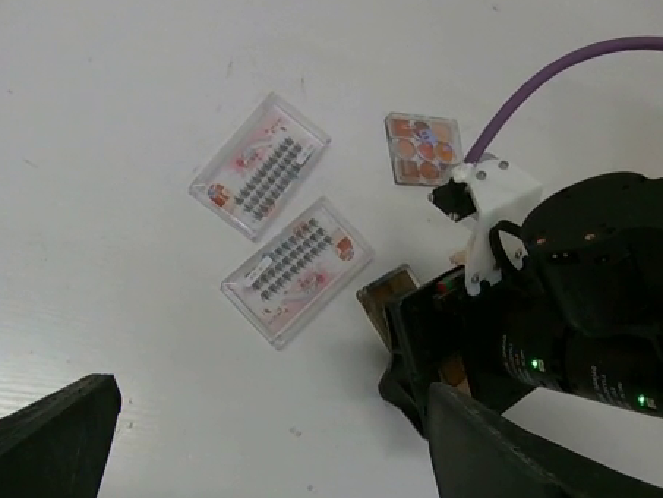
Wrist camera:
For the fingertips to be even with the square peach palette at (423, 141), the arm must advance 38 cm.
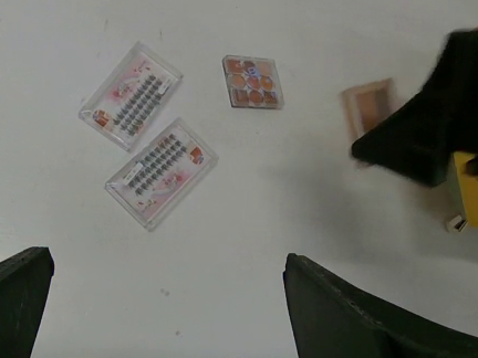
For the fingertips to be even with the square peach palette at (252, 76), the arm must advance 39 cm.
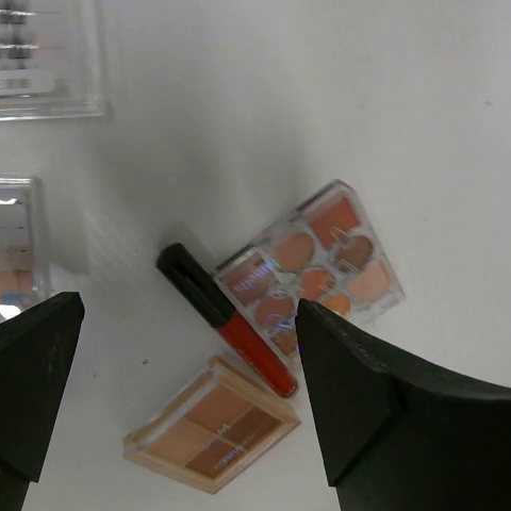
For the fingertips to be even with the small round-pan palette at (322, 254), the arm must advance 4 cm.
